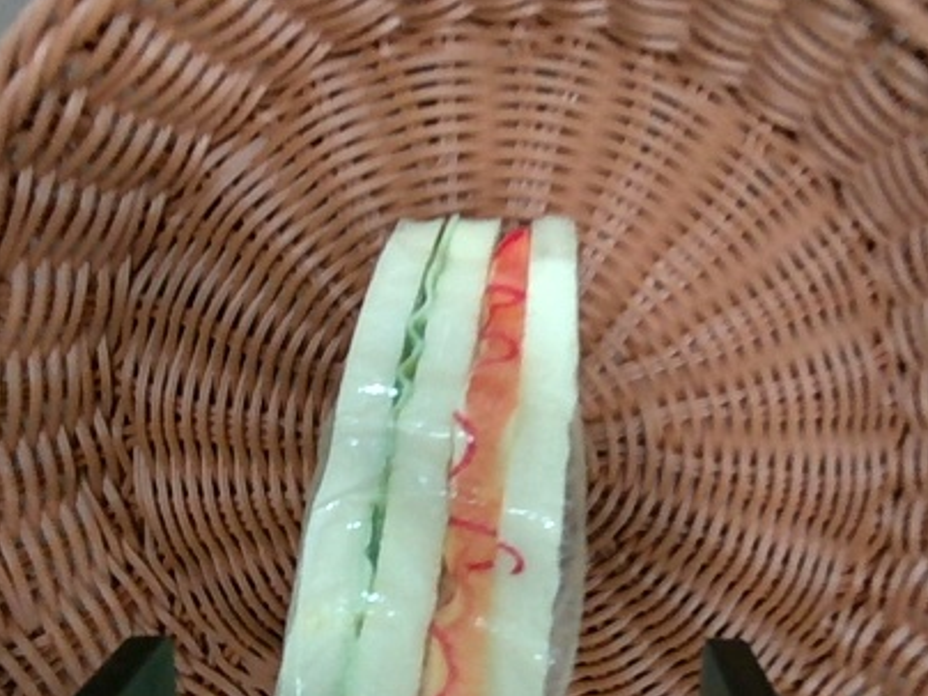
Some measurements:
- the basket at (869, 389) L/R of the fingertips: Right.
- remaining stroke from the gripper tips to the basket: 0.081m.
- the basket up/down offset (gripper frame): 0.033m up.
